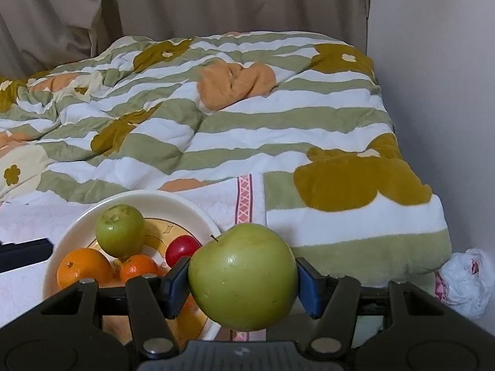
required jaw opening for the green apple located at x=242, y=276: 47 millimeters.
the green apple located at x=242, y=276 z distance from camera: 109 millimeters.
